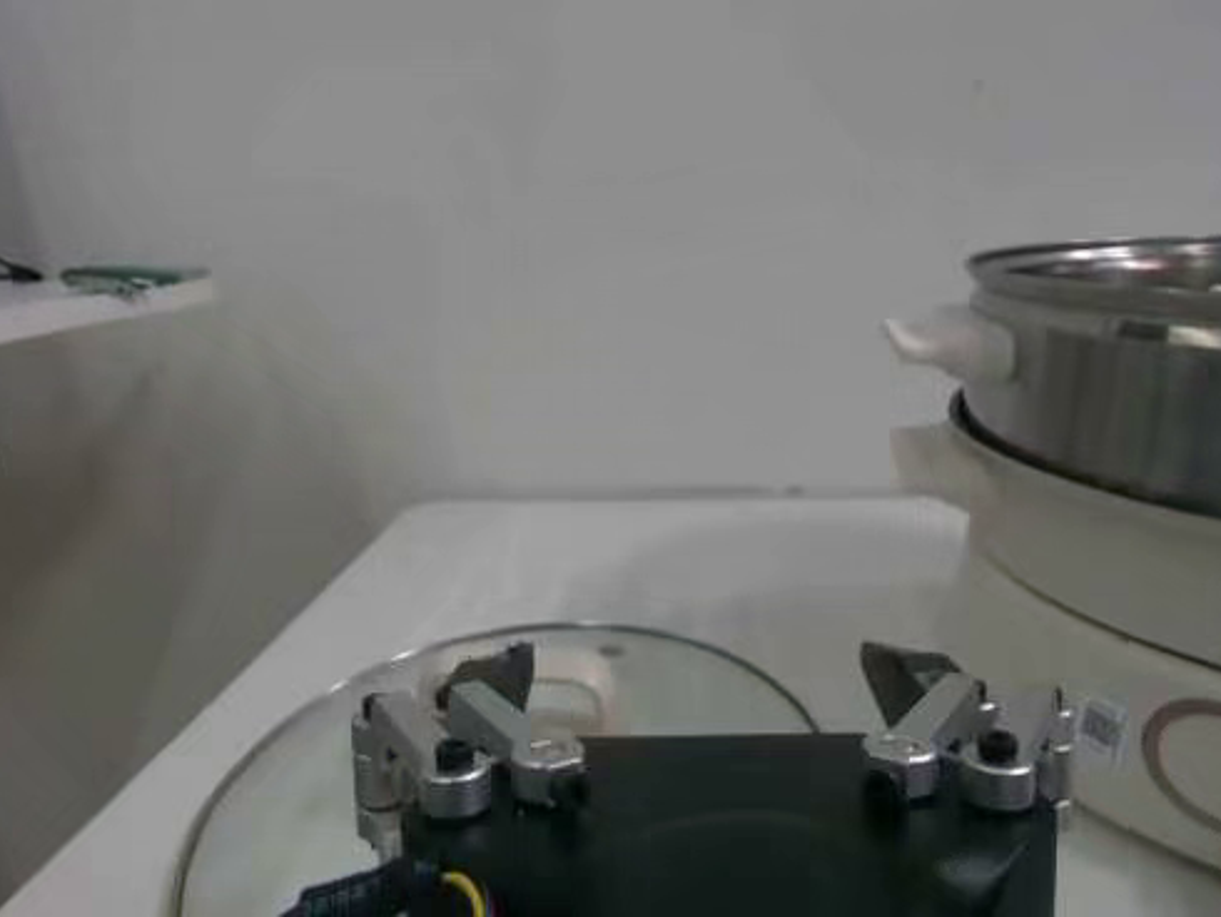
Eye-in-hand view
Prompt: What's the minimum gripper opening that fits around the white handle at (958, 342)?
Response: About 47 mm.

